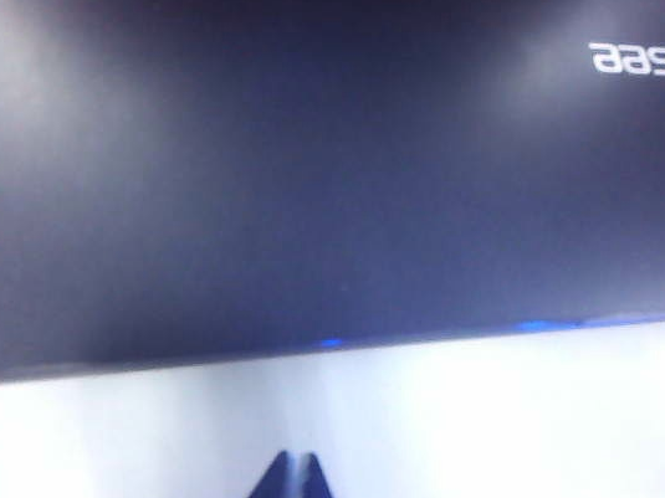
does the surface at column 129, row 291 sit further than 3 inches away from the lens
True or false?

true

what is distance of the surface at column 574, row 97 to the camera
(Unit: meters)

approx. 0.156 meters

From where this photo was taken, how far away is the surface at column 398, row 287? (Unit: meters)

approx. 0.128 meters

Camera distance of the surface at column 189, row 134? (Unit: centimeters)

approx. 12.8 centimeters

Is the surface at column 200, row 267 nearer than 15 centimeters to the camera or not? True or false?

true

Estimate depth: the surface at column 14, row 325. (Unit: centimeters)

approx. 10.9 centimeters

